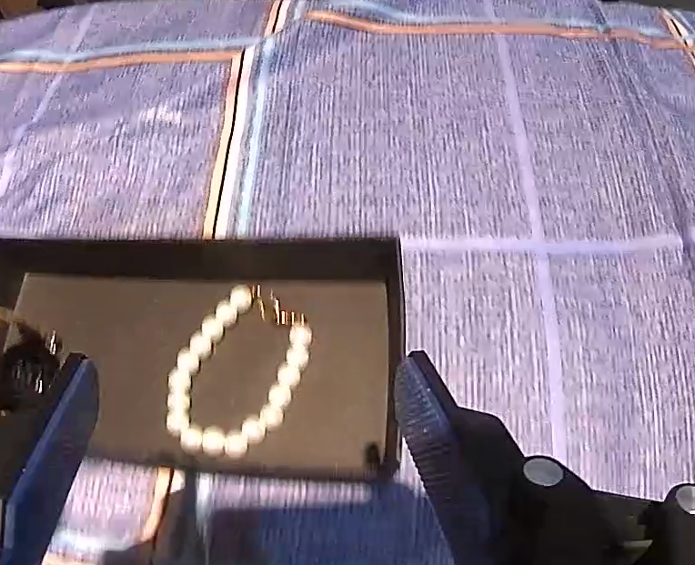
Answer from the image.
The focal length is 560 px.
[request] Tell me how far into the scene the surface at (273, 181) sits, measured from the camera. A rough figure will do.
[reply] ~29 cm
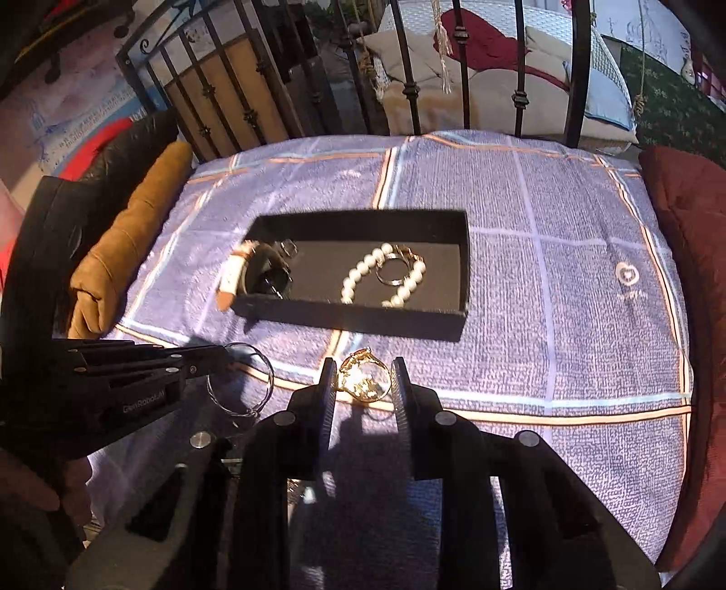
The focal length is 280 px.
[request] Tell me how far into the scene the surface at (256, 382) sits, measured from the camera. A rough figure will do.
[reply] ~20 cm
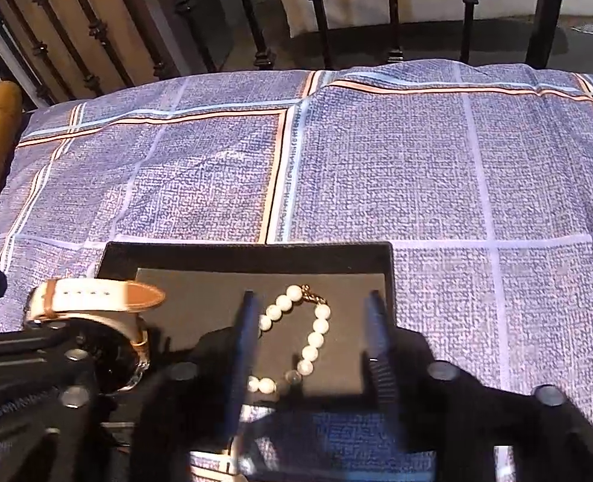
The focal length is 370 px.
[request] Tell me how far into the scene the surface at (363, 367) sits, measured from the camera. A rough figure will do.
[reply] ~22 cm
